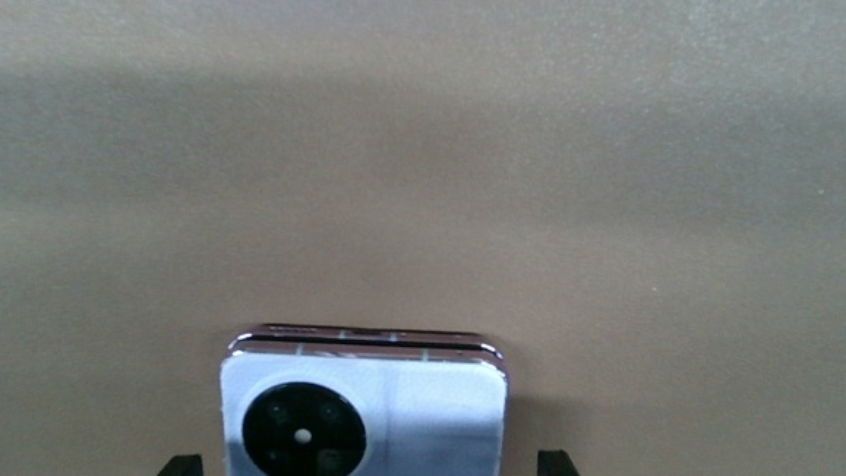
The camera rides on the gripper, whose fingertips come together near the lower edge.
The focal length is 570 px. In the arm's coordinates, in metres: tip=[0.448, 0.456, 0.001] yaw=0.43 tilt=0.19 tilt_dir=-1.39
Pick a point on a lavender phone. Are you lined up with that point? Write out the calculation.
Lavender phone: at (360, 465)
Going straight down, the gripper lands at: (371, 461)
Offset right in the picture ≈ 0.000 m
Offset up in the picture ≈ 0.012 m
Picture right, in the arm's axes = (cos(yaw), sin(yaw)) = (cos(0.43), sin(0.43)) = (0.909, 0.417)
Picture up, in the arm's axes = (-sin(yaw), cos(yaw)) = (-0.417, 0.909)
Move = offset right × picture right + offset up × picture up = 0.000 × (0.909, 0.417) + 0.012 × (-0.417, 0.909) = (-0.005, 0.011) m
New position = tip + move = (0.448, 0.456) + (-0.005, 0.011) = (0.443, 0.467) m
Distance to move = √((-0.005)² + 0.011²) = 0.012 m
Lined up (within 0.02 m)? 0.012 < 0.02, so yes
